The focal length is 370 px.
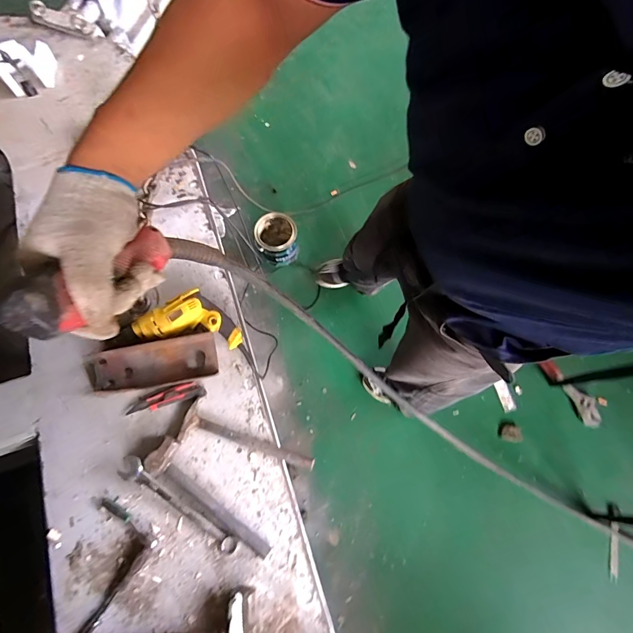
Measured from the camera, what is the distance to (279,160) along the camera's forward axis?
1.618 metres

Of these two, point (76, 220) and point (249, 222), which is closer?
point (76, 220)

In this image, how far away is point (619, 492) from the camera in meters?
1.214

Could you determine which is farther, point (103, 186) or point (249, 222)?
point (249, 222)

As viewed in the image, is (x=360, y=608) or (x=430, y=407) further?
(x=360, y=608)

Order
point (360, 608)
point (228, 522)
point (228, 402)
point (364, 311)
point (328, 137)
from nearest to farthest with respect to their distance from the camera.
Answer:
point (228, 522) < point (228, 402) < point (360, 608) < point (364, 311) < point (328, 137)

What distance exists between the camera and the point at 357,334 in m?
1.464

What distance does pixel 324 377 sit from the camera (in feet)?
4.549

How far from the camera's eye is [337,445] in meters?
1.307

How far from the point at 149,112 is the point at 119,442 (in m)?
0.733

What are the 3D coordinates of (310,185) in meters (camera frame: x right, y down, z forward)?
(-0.028, -0.596, 1.676)

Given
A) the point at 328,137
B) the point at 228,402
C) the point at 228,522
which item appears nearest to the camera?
the point at 228,522

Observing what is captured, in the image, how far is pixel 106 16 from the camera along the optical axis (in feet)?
4.077

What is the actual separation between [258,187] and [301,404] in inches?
37.41

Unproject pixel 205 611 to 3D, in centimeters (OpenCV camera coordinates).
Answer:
(-21.4, 57.0, 71.1)

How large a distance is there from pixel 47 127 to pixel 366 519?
1.587 m

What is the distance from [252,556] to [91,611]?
12.58 inches

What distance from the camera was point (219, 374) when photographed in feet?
2.862

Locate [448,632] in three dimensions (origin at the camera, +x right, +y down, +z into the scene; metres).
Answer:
(0.420, 1.002, 1.168)

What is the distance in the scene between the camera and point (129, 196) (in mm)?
335

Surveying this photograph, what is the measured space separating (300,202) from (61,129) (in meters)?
0.903

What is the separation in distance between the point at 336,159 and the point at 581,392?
138.2 cm

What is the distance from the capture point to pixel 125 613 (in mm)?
714
